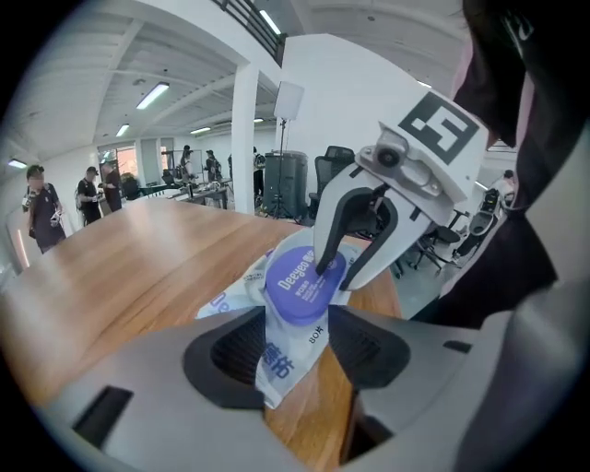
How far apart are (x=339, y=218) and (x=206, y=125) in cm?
554.6

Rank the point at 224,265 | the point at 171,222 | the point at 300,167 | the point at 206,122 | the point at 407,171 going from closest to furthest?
the point at 407,171
the point at 224,265
the point at 171,222
the point at 300,167
the point at 206,122

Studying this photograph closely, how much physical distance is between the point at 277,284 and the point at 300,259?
4.1 centimetres

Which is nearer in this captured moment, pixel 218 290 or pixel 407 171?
pixel 407 171

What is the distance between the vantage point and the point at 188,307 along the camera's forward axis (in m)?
0.123

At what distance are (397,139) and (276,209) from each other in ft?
6.379

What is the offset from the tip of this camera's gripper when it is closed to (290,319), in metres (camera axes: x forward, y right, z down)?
(0.002, -0.013, 0.020)

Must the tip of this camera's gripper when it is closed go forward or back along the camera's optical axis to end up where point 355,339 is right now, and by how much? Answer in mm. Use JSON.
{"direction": "back", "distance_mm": 49}

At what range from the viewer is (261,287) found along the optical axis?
0.134 metres

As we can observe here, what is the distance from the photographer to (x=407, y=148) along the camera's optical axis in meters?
0.083

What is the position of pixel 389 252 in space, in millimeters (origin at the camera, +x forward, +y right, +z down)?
(106, 79, 14)

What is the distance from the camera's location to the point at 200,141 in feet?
12.069

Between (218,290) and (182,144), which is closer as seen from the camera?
(218,290)

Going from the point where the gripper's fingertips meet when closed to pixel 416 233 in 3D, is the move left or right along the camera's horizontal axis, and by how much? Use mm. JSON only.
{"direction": "right", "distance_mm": 93}

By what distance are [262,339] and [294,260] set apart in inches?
3.59

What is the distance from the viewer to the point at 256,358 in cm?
7.2

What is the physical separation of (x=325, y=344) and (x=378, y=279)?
0.128m

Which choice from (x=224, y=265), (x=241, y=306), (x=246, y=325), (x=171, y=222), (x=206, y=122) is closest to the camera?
(x=246, y=325)

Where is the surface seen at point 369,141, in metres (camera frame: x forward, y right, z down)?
(1.755, 1.108, -1.454)

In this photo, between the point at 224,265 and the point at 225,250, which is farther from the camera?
the point at 225,250

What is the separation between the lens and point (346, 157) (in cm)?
134.6

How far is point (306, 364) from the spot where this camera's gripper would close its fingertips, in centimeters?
5.6

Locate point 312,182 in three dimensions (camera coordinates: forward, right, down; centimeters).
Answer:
(226.1, 25.5, -90.0)

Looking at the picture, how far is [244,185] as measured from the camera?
1.874 m

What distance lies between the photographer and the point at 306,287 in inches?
5.32

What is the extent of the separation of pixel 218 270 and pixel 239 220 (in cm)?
18.5

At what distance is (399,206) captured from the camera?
10.8 cm
